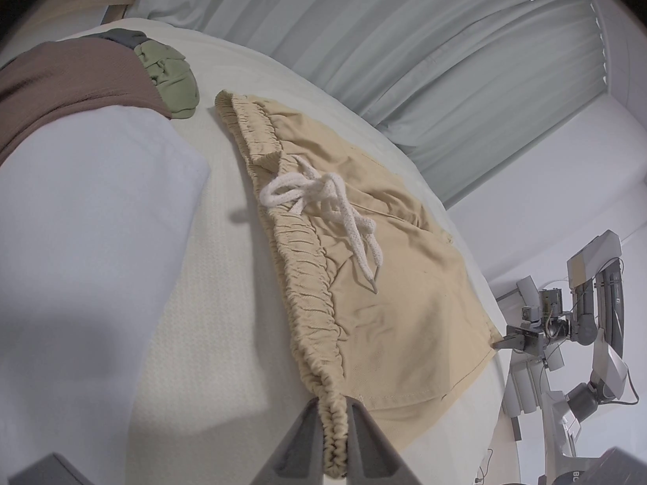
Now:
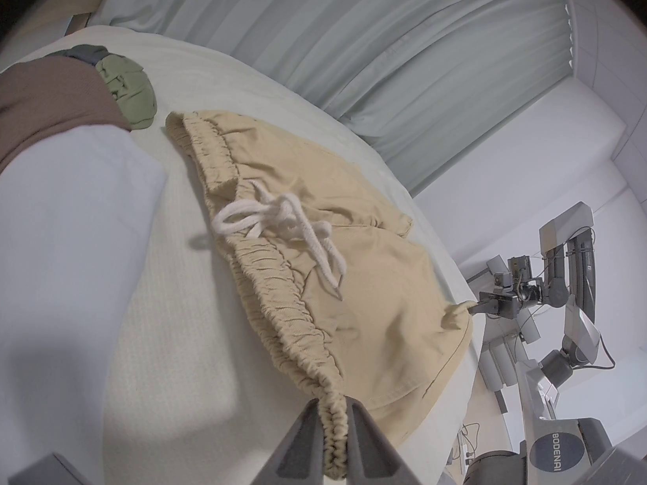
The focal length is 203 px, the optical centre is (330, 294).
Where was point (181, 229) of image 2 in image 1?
[222, 228]
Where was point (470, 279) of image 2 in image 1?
[499, 298]
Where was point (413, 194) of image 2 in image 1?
[446, 206]
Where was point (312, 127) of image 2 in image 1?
[352, 132]
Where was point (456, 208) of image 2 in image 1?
[489, 224]
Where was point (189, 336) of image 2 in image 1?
[227, 357]
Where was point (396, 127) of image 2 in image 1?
[432, 137]
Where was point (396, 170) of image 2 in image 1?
[431, 181]
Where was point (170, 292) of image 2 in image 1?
[207, 302]
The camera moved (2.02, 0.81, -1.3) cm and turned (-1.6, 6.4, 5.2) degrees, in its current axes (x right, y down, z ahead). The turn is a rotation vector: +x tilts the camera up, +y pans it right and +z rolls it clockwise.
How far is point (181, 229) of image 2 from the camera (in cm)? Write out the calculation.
Match in image 1: (222, 228)
Lens distortion: too large to triangulate
Depth by eye ≈ 11.5 cm
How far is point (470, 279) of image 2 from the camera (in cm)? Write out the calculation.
Match in image 1: (499, 298)
Lens distortion: too large to triangulate
Depth by eye ≈ 205.9 cm
